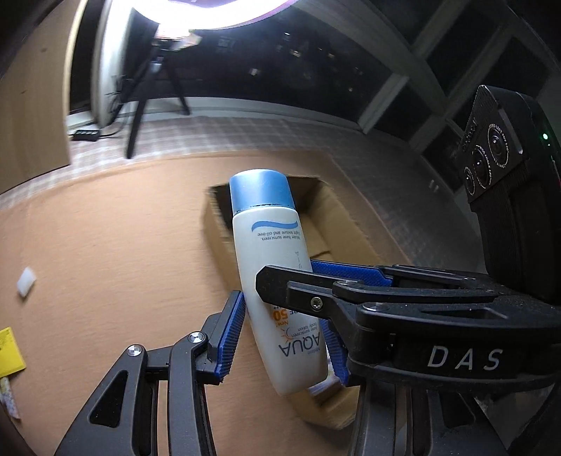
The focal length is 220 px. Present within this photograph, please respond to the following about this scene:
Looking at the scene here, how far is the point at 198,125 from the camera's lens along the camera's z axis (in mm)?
387

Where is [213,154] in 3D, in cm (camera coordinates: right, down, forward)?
(-11.3, -13.6, 33.1)

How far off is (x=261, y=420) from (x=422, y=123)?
1.513m

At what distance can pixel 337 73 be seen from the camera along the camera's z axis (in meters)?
0.527

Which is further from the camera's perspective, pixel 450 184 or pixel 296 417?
pixel 450 184

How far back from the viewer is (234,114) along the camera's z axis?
461 millimetres

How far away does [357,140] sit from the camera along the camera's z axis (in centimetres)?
69.3

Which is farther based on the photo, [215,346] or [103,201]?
[103,201]

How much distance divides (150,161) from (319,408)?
37.7 cm

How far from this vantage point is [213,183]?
0.973 ft

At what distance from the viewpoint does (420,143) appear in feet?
3.662

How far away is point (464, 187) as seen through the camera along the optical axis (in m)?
1.006

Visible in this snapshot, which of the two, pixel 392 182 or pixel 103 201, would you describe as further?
pixel 392 182

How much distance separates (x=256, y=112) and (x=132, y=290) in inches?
20.29

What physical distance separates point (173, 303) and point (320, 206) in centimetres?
23.1

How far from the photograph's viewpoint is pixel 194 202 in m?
0.266

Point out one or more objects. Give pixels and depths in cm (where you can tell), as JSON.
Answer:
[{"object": "white sunscreen bottle", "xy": [270, 246]}, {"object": "tripod", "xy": [140, 105], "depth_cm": 24.0}]

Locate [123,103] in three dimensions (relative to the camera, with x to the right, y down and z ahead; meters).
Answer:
(-0.296, -0.251, 0.266)
